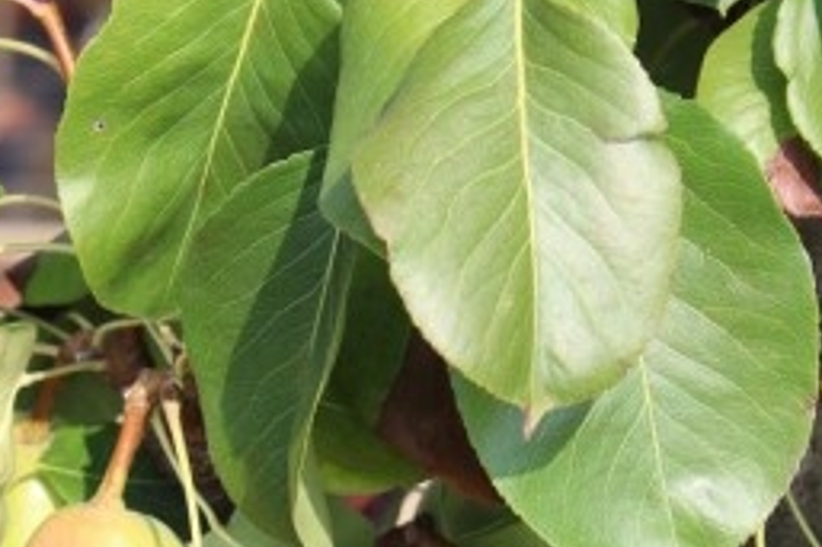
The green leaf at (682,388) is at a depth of 777 mm.
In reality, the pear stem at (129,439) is 6 mm wide.
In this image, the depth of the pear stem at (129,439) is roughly 875 mm.
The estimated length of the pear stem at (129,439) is 32 mm.
